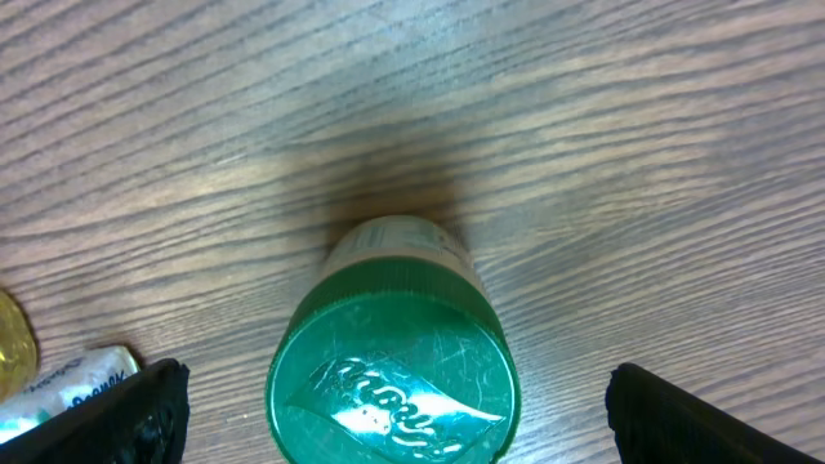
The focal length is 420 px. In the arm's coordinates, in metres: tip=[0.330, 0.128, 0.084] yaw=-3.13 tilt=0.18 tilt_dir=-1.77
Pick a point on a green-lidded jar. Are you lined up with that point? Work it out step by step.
Green-lidded jar: at (393, 380)
Where the gripper would land: (407, 369)
Error right in the image ≈ -0.003 m
Error up in the image ≈ -0.003 m
Image right, in the arm's axes = (cos(yaw), sin(yaw)) = (cos(-3.13), sin(-3.13)) = (-1.000, -0.012)
Image up, in the arm's axes = (-sin(yaw), cos(yaw)) = (0.012, -1.000)
Move = error right * image right + error up * image up = -0.003 * (-1.000, -0.012) + (-0.003) * (0.012, -1.000) = (0.003, 0.003) m
Goal = tip + move = (0.330, 0.128) + (0.003, 0.003) = (0.333, 0.131) m
Length of the move = sqrt(0.003^2 + 0.003^2) = 0.004 m
Lined up (within 0.02 m)? 0.004 < 0.02, so yes
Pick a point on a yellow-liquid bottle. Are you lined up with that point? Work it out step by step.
Yellow-liquid bottle: at (23, 371)
Where the gripper would land: (407, 369)
Error right in the image ≈ -0.173 m
Error up in the image ≈ -0.054 m
Image right, in the arm's axes = (cos(yaw), sin(yaw)) = (cos(-3.13), sin(-3.13)) = (-1.000, -0.012)
Image up, in the arm's axes = (-sin(yaw), cos(yaw)) = (0.012, -1.000)
Move = error right * image right + error up * image up = -0.173 * (-1.000, -0.012) + (-0.054) * (0.012, -1.000) = (0.172, 0.056) m
Goal = tip + move = (0.330, 0.128) + (0.172, 0.056) = (0.502, 0.184) m
Length of the move = sqrt(0.172^2 + 0.056^2) = 0.181 m
Lined up (within 0.02 m)? 0.181 >= 0.02, so no
